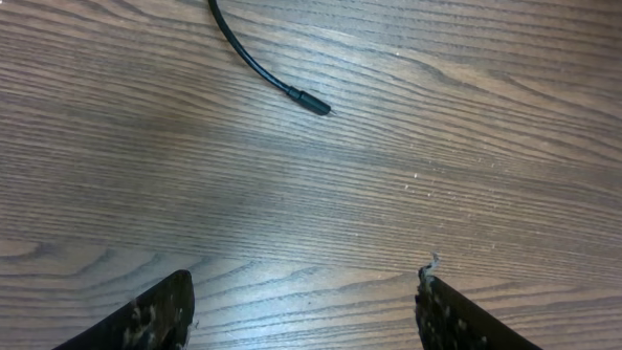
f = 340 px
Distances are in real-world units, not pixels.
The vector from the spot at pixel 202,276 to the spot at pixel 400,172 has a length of 159 millimetres.
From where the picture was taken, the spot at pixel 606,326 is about 328 millimetres away.
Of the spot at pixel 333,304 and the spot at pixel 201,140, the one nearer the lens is the spot at pixel 201,140.
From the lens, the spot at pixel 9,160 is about 199 millimetres away.
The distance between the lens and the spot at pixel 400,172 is 249 millimetres.
